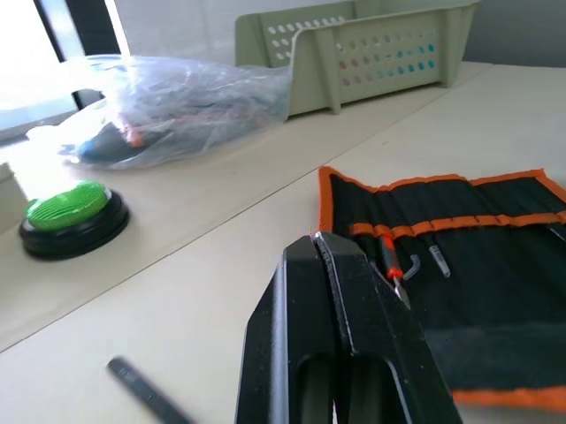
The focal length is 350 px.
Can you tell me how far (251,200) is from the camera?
12.59 inches

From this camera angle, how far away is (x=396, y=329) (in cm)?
6.1

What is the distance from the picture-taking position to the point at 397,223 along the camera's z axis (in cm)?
26.5

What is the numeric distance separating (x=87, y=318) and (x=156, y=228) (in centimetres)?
9.6

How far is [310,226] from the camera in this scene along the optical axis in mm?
270

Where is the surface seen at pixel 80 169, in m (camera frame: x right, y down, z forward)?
(-0.247, -0.051, 0.421)

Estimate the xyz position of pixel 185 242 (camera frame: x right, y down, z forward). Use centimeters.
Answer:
(-7.7, 2.5, 27.5)

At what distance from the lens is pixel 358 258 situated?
7.4 cm

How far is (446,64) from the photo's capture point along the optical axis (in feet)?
1.61

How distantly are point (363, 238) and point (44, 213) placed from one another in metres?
0.25

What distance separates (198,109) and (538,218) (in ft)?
1.09

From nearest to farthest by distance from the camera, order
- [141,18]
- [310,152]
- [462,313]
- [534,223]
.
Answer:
1. [462,313]
2. [534,223]
3. [310,152]
4. [141,18]

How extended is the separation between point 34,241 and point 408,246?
287 mm

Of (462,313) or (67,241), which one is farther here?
(67,241)

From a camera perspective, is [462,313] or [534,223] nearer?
[462,313]

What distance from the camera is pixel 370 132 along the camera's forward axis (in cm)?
42.6

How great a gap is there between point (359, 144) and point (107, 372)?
1.070ft

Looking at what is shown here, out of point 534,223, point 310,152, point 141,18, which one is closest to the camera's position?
point 534,223

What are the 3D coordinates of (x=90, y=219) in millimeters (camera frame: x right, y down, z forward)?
(-157, 7, 281)

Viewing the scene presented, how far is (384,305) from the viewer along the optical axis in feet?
0.21

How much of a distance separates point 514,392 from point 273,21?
22.73 inches

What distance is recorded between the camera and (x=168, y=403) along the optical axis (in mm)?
167

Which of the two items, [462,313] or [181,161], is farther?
[181,161]
